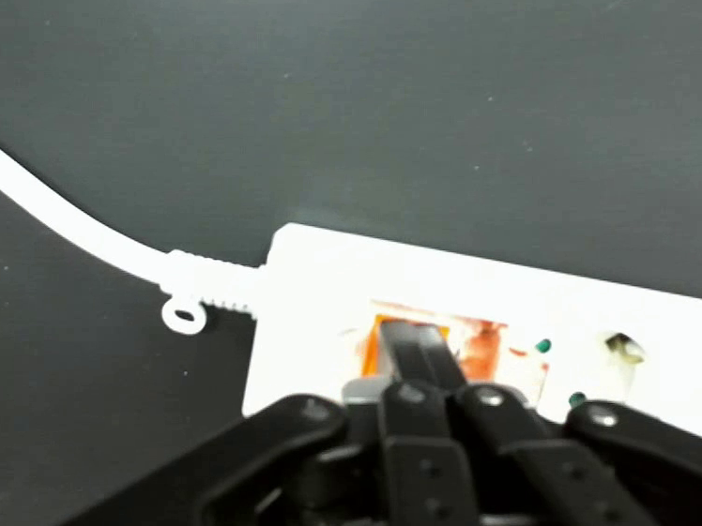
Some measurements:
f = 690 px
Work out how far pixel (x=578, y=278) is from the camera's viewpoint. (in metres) Approximately 0.211 m.
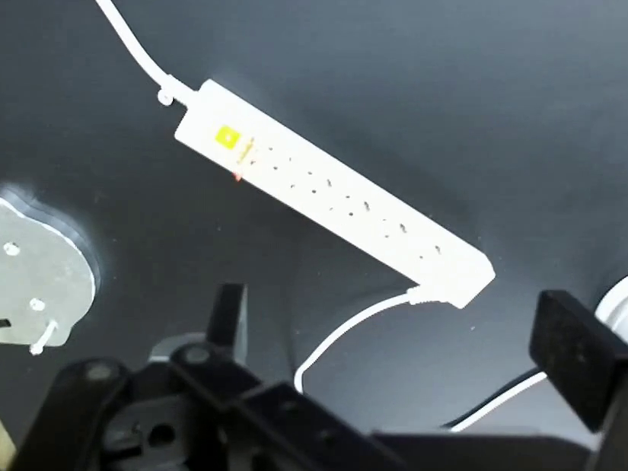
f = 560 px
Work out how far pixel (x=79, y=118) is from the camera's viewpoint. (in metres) Approximately 0.510 m.
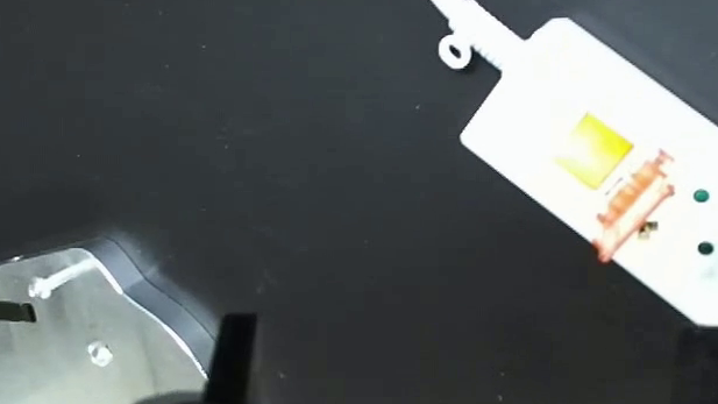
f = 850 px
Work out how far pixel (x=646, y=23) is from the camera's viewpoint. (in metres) Approximately 0.315 m.
